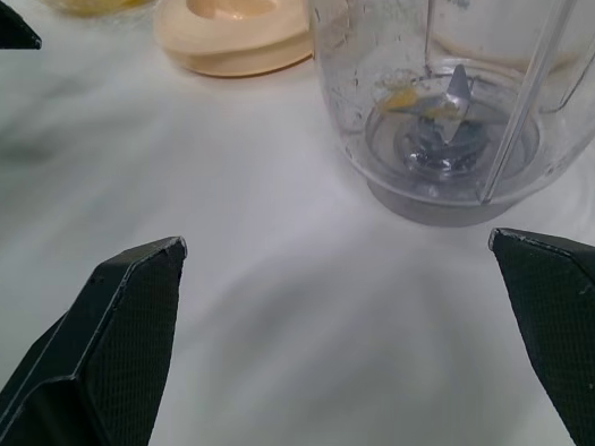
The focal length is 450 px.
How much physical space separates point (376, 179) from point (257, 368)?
0.324 ft

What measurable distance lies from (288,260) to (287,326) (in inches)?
1.16

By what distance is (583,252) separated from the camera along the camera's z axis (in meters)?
0.077

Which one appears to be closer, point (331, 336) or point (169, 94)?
point (331, 336)

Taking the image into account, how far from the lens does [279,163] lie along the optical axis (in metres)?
0.219

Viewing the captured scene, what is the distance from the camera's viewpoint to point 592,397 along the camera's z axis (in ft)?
0.227

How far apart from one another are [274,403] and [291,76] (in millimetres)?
190

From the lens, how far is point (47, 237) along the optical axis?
0.671ft

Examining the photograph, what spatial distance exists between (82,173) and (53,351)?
192 mm

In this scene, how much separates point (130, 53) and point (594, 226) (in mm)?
290

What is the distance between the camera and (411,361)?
0.485 feet

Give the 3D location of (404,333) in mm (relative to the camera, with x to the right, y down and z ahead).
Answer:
(37, 38, 155)

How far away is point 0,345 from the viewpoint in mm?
170

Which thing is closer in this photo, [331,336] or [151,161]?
[331,336]

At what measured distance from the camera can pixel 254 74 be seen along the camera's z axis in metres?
0.274

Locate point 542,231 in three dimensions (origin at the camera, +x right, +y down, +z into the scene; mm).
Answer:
(96, 3, 176)

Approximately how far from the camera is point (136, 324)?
0.235 ft

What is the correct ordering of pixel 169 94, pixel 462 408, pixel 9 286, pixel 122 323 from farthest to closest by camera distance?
pixel 169 94
pixel 9 286
pixel 462 408
pixel 122 323

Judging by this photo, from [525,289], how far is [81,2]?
38.1 centimetres

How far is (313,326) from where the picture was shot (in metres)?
0.162

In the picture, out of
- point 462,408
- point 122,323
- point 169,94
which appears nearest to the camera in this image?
point 122,323

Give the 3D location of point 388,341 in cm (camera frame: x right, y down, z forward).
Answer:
(3.1, 4.1, 15.4)
